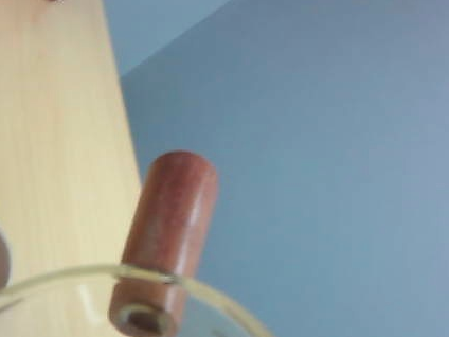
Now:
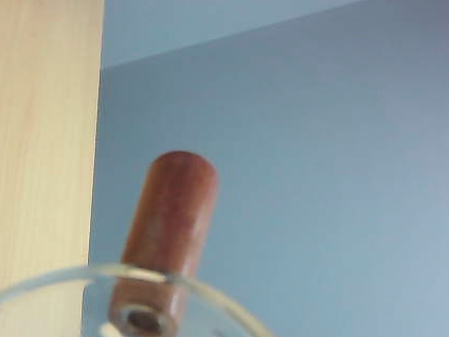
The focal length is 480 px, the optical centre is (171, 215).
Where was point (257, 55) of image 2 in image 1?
[275, 1]
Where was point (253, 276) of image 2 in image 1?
[335, 224]
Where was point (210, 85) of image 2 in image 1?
[236, 48]
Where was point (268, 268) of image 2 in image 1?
[349, 212]
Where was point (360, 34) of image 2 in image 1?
out of view
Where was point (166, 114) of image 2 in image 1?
[202, 92]
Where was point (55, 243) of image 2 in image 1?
[118, 246]
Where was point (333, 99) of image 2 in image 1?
[367, 18]
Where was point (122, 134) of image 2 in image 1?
[165, 125]
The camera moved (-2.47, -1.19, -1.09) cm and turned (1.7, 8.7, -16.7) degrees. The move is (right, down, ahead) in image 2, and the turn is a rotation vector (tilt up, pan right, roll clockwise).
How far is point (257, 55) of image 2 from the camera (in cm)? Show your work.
Same point in image 1: (275, 1)
Lens distortion: small
With the camera's turn undone = (275, 1) rotated by (-1.7, -8.7, 16.7) degrees = (253, 51)
Parallax in x = 253 − 257 = -4 px, too small to triangulate
Depth by eye ≈ 217.2 cm
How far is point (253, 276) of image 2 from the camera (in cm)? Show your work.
Same point in image 1: (335, 224)
Lens distortion: small
With the camera's turn undone = (335, 224) rotated by (-1.7, -8.7, 16.7) degrees = (247, 272)
Parallax in x = 247 − 253 = -6 px, too small to triangulate
Depth by eye ≈ 170.5 cm
